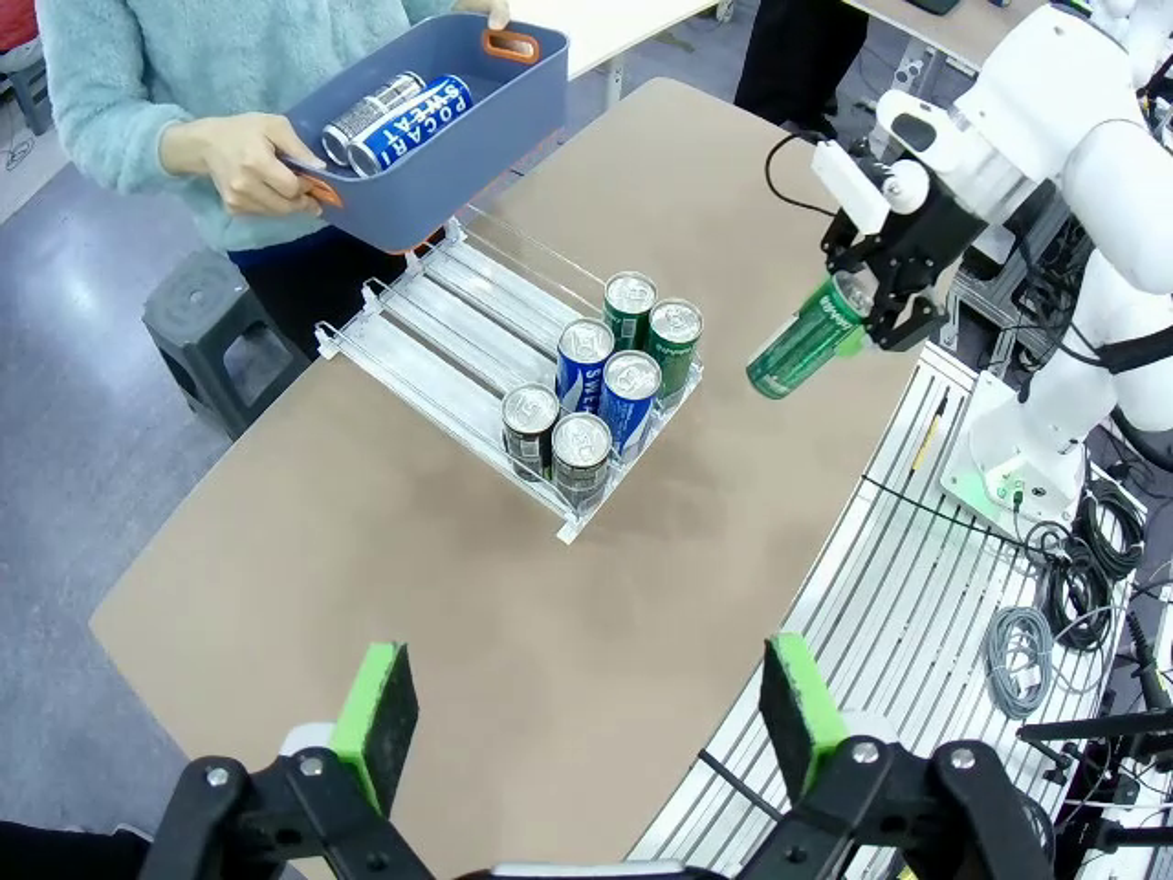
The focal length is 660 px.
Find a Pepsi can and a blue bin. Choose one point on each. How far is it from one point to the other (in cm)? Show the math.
Pepsi can: pixel (633, 371), depth ~ 58.6 cm
Blue bin: pixel (363, 206), depth ~ 54.2 cm
Gap across the image ~ 28.3 cm
Depth gap = 58.6 - 54.2 = 4.4 cm
Distance = sqrt(gap across the image**2 + depth gap**2) = sqrt(28.3**2 + 4.4**2) = 28.6 cm
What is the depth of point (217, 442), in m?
1.62
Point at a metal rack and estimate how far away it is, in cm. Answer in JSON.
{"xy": [466, 329], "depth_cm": 76.0}
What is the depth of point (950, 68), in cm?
282.6
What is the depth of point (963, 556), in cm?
81.6
